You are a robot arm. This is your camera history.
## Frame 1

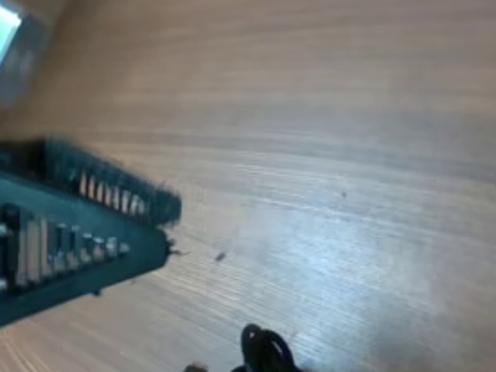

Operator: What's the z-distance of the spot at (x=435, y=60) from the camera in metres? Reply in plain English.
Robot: Roughly 0.461 metres from the viewpoint.
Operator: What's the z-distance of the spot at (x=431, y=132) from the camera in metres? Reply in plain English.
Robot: 0.430 metres or so.
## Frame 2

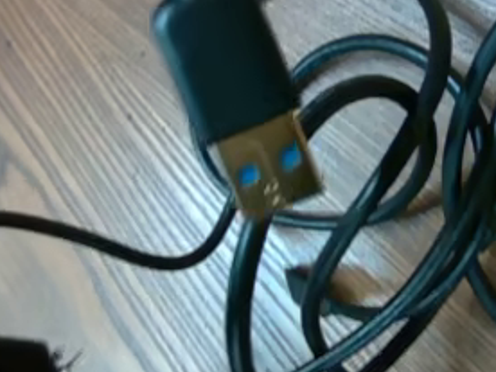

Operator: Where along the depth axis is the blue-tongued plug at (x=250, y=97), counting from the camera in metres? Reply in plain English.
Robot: Close to 0.070 metres.
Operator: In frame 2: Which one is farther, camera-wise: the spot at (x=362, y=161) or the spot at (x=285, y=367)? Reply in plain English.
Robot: The farther one is the spot at (x=285, y=367).
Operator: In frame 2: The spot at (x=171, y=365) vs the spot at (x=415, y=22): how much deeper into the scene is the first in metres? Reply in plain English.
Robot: Something like 0.107 metres.
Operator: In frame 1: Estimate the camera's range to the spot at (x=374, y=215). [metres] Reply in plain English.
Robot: Its depth is about 0.425 metres.
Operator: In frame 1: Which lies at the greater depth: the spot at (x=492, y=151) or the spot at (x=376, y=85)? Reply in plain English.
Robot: It's the spot at (x=376, y=85).
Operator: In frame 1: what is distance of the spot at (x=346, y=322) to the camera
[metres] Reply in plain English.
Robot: Somewhere near 0.396 metres.
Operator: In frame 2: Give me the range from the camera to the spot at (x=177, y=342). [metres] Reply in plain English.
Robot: It's 0.291 metres away.
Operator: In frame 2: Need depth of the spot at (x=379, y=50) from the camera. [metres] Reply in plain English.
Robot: That's 0.198 metres.
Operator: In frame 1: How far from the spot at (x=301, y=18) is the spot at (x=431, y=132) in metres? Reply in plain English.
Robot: About 0.222 metres.
